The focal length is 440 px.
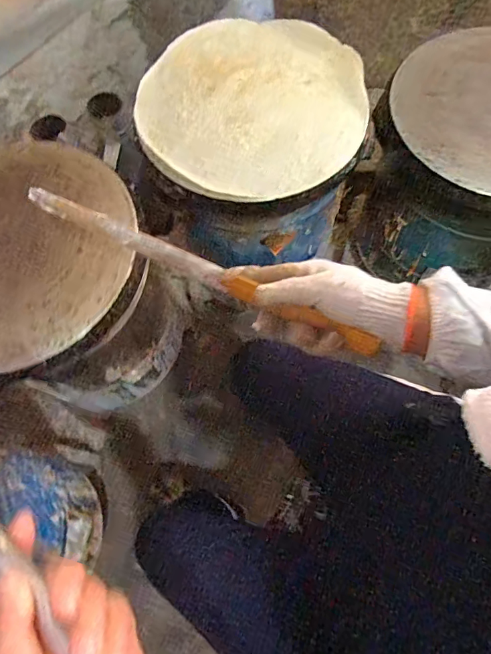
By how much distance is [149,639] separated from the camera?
1.072 meters

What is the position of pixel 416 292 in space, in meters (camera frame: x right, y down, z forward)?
(0.153, -0.031, 0.390)

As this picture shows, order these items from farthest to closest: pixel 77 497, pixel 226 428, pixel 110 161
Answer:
1. pixel 226 428
2. pixel 110 161
3. pixel 77 497

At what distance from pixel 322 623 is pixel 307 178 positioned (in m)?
0.659

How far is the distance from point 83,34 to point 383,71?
2.813 ft

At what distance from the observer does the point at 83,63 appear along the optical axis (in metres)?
1.211

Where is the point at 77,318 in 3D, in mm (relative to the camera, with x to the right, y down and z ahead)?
(-235, -12, 613)

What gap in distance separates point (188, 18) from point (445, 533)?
4.804 feet

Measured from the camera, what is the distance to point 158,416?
1.245m

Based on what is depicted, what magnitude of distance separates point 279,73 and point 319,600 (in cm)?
84.8

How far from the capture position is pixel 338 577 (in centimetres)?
67.2

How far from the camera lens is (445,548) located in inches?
27.38

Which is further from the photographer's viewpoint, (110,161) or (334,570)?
(110,161)

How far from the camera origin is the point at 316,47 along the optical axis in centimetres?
76.1

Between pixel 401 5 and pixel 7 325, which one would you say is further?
pixel 401 5

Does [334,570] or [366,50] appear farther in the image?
[366,50]

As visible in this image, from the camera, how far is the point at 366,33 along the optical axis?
1.252 meters

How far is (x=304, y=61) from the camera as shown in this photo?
0.753m

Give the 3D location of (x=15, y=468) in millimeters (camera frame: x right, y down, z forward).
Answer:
(-383, 235, 726)

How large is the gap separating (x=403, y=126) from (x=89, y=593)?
2.578ft

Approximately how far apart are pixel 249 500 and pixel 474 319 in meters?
0.920

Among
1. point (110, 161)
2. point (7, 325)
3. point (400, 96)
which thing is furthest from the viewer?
point (110, 161)

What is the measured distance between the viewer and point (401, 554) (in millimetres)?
695
